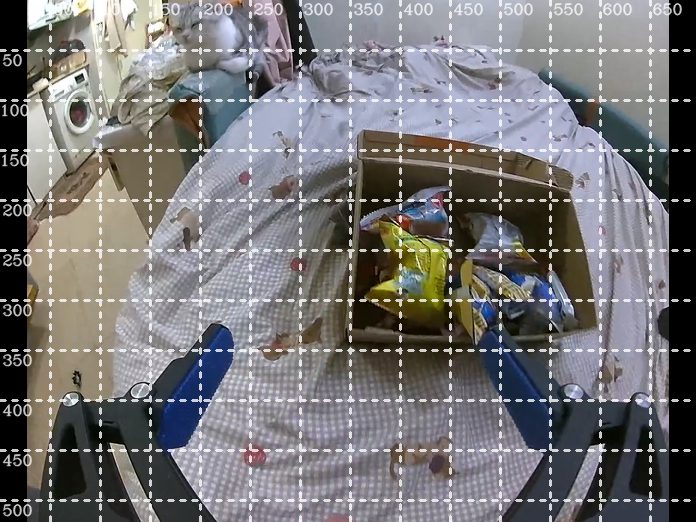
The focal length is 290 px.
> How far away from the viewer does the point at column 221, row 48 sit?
43.2 centimeters
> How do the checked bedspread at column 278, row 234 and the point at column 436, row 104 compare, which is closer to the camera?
The checked bedspread at column 278, row 234
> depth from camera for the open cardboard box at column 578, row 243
27.9 centimeters
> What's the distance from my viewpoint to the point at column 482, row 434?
24.0 centimeters
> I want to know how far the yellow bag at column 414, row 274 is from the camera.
24.2 centimeters
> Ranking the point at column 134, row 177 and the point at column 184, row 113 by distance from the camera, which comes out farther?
The point at column 134, row 177
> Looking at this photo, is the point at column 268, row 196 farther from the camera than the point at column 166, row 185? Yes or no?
No
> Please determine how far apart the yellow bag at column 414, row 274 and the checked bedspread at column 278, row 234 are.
23.1 centimeters
